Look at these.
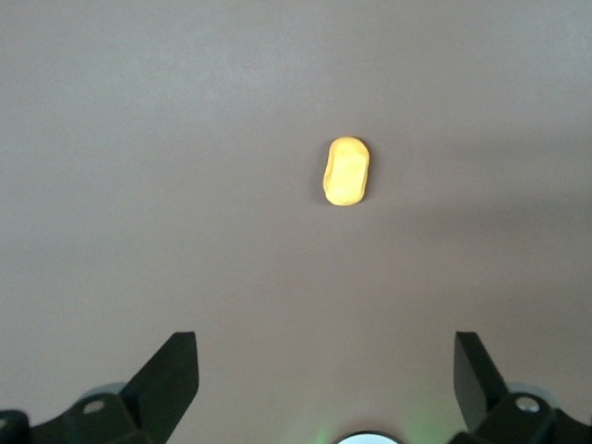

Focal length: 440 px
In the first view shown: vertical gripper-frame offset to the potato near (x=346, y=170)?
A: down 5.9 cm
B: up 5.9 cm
B
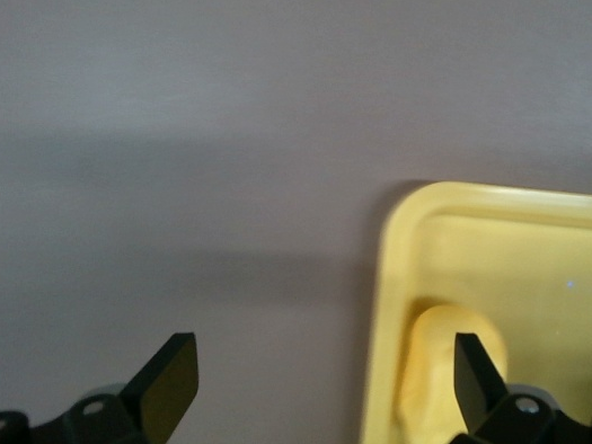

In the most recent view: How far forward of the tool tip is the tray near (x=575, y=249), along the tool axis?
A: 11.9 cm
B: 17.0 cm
A
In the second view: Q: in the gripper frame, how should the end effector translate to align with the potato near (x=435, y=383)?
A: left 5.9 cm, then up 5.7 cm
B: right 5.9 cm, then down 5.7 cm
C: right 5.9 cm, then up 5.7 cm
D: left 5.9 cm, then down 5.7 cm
B
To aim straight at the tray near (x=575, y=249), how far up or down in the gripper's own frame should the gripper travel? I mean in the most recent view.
Up 1.7 cm
